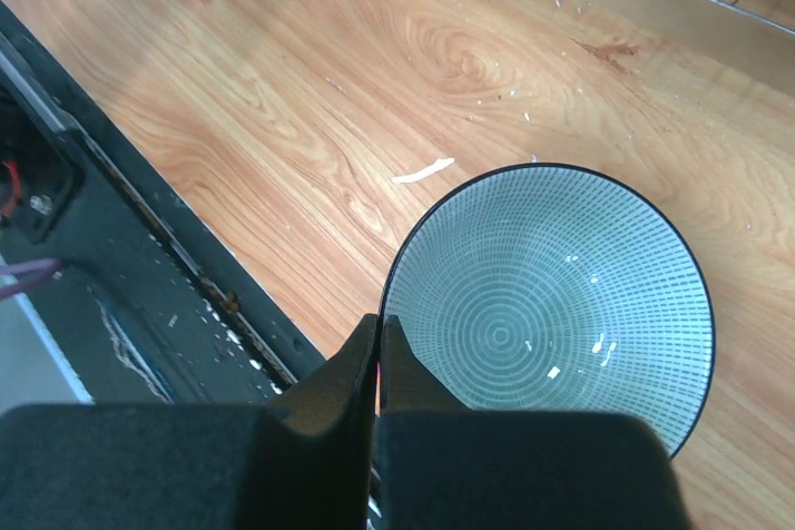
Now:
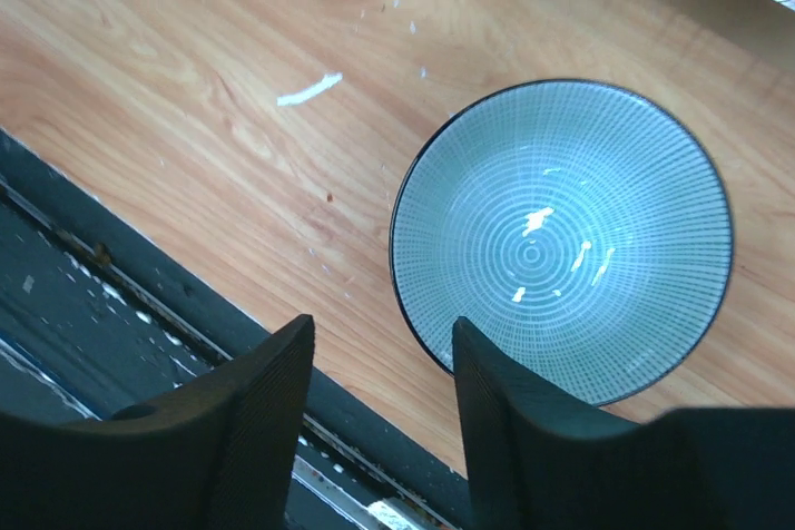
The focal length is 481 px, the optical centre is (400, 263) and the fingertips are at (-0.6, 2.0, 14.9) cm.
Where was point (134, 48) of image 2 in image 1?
[280, 129]
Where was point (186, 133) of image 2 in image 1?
[311, 203]
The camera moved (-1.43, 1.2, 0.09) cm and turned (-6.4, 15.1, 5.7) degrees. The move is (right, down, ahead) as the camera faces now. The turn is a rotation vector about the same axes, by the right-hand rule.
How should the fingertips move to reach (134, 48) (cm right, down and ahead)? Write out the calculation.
Same point in image 1: (280, 129)
Lens distortion: small, but the point shifts too little to triangulate reliably
Depth ≈ 24.2 cm
Right of the camera ≈ -13.6 cm
Down from the camera ≈ -11.0 cm
From the fingertips = (right, down, depth) − fingertips = (-13.6, -11.0, 24.2) − (-0.6, 2.0, 14.9) = (-13.0, -13.0, 9.3) cm
Between the fingers? no
